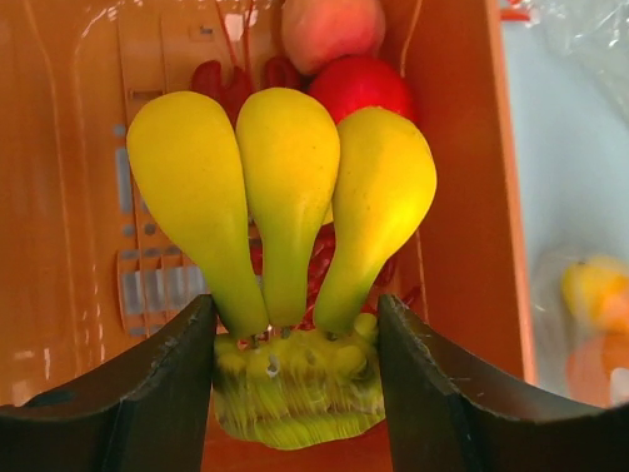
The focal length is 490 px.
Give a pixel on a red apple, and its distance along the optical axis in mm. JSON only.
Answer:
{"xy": [362, 84], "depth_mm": 332}

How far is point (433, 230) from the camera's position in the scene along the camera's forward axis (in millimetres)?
348

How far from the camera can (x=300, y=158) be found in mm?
129

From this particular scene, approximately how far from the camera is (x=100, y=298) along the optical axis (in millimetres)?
360

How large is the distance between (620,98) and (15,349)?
549 mm

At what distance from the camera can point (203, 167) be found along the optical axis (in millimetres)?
126

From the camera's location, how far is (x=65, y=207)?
0.334 metres

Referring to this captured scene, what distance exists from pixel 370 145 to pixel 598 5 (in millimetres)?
435

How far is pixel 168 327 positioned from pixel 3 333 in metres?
0.167

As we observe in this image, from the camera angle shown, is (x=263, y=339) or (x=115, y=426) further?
(x=263, y=339)

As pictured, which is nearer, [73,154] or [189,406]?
[189,406]

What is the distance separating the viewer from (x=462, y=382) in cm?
8.1

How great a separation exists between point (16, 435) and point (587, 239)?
1.717ft

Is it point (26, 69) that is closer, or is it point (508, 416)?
point (508, 416)

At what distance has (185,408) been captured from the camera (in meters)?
0.098

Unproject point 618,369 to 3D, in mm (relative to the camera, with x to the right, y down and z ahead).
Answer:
(242, 107, 388)

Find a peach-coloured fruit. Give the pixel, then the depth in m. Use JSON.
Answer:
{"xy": [332, 18], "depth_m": 0.344}

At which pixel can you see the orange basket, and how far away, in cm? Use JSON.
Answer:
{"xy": [51, 258], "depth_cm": 30.2}

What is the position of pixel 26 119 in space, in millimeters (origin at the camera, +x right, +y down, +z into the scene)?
(-170, -69, 284)

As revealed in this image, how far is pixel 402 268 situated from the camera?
38.6 centimetres
